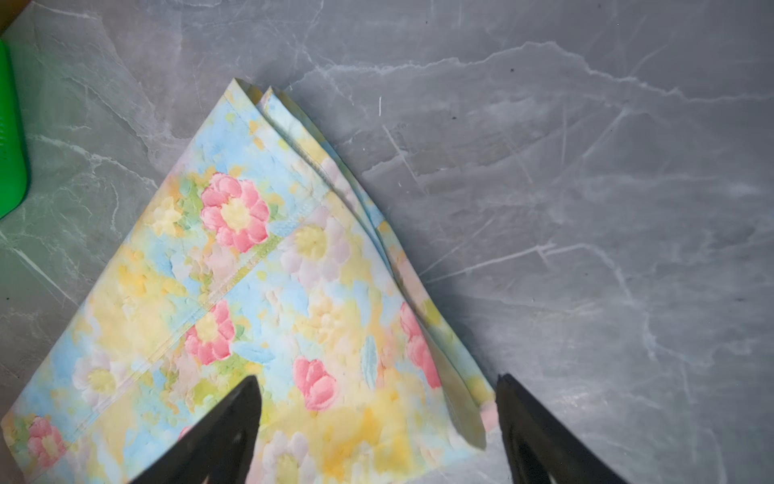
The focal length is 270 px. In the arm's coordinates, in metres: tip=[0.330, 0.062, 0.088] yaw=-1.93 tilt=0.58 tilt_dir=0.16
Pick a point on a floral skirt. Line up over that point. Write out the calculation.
Floral skirt: at (259, 276)
Going straight down, the gripper lands at: (406, 336)
Gap right in the picture ≈ -0.107 m
Gap up in the picture ≈ 0.026 m
Picture right, in the arm's axes = (cos(yaw), sin(yaw)) = (cos(-1.93), sin(-1.93)) = (-0.352, -0.936)
Picture up, in the arm's axes = (-sin(yaw), cos(yaw)) = (0.936, -0.352)
Move = gap right × picture right + gap up × picture up = -0.107 × (-0.352, -0.936) + 0.026 × (0.936, -0.352) = (0.062, 0.091) m
New position = tip + move = (0.330, 0.062) + (0.062, 0.091) = (0.392, 0.153) m
Distance to move = √(0.062² + 0.091²) = 0.110 m
Already lined up (within 0.02 m)? 0.110 ≥ 0.02, so no
